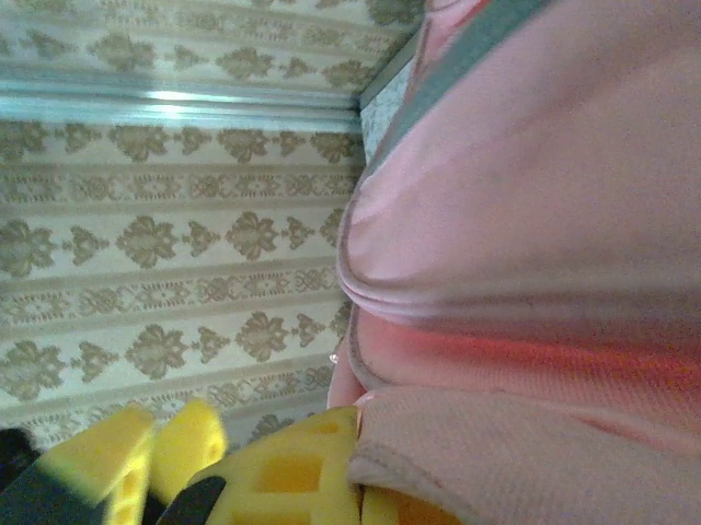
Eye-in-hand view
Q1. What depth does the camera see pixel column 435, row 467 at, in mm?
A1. 64mm.

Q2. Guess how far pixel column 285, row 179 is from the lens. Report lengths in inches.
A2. 24.7in.

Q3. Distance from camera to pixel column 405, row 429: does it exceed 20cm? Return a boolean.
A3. False

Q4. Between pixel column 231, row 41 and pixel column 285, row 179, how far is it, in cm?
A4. 20.1cm.

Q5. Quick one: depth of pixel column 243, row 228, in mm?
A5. 596mm.

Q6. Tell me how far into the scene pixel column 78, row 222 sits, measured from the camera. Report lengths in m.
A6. 0.519m.

